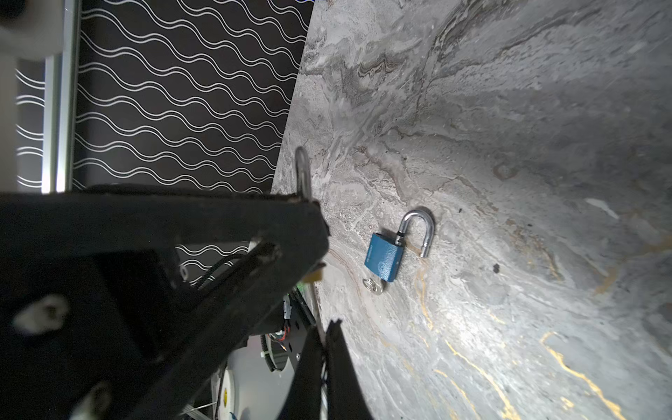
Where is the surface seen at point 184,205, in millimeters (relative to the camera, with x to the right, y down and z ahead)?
(-34, 0, 57)

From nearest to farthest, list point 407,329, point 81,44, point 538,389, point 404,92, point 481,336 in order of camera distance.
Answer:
1. point 538,389
2. point 481,336
3. point 407,329
4. point 404,92
5. point 81,44

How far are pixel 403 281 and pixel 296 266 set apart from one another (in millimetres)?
183

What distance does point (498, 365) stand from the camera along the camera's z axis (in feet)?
0.504

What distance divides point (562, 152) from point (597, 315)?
0.278 ft

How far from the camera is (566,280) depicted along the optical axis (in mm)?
132

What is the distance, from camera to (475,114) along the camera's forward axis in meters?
0.186

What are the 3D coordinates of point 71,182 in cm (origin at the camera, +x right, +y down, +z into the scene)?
(-48.0, -3.9, 44.4)

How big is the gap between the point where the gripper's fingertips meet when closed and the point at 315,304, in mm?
261

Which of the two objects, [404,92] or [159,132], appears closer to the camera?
[404,92]

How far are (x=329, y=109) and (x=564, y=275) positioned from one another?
0.336m

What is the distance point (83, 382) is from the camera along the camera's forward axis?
0.050 metres

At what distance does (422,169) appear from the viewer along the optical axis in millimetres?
221

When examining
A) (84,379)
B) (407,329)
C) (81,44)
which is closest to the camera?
(84,379)

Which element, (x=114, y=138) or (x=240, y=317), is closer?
(x=240, y=317)

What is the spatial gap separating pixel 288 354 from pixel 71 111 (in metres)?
0.537

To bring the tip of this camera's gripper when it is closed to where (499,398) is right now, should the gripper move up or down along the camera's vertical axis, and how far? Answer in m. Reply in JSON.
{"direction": "down", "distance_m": 0.066}

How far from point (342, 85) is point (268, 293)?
353mm

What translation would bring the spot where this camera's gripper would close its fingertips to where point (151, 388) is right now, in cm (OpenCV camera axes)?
(-4.0, -1.0, -3.9)

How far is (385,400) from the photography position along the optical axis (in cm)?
22.3

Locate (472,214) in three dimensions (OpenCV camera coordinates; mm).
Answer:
(113, 7, 179)

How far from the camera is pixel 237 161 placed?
586 millimetres

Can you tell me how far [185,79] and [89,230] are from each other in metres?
0.558

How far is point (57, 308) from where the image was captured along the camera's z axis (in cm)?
4.8

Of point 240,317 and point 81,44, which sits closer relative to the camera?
point 240,317

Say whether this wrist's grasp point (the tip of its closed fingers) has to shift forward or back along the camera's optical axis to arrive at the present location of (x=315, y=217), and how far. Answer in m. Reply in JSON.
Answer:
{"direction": "back", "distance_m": 0.023}

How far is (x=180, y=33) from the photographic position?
1.521ft
